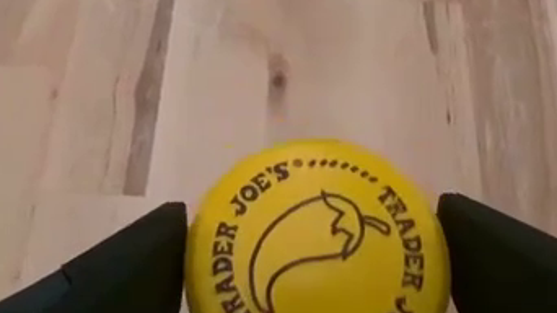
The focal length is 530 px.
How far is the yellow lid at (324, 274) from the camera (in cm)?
9.5
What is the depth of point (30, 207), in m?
0.210
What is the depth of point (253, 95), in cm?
22.8
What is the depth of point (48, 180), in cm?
21.4
